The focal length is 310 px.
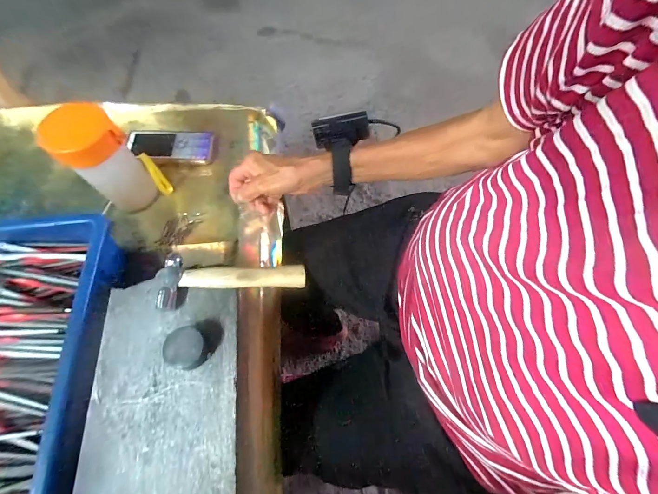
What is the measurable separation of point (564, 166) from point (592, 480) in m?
0.179

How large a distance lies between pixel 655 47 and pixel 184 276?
38.0cm

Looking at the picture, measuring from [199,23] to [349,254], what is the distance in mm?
1851

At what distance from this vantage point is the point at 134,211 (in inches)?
17.35

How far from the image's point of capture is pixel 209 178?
1.581ft

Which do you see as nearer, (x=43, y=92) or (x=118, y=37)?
(x=43, y=92)

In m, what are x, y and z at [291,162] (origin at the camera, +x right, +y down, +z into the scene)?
(-0.044, -0.099, 0.368)

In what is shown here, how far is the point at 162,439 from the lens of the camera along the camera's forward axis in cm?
27.8

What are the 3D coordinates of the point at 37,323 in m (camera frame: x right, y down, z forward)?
(-0.295, 0.077, 0.318)

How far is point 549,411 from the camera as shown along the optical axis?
0.197 m

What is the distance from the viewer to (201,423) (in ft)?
0.935

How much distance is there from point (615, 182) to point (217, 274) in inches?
12.67

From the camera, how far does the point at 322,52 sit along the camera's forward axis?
1.515m

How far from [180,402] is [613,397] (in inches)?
12.53

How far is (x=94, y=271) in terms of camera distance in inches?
13.45

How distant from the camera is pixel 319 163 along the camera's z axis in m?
0.365

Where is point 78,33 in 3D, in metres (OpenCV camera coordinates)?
(-1.096, -0.931, 1.375)

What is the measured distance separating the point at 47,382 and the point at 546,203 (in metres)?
0.449

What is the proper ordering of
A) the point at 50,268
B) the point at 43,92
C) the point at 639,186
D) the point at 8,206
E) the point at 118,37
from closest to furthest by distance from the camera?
the point at 639,186
the point at 50,268
the point at 8,206
the point at 43,92
the point at 118,37

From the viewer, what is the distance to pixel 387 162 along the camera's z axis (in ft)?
1.211

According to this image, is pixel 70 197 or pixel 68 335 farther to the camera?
pixel 70 197

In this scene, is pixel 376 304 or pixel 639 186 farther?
pixel 376 304

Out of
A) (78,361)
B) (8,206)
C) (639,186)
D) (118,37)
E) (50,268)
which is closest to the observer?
(639,186)
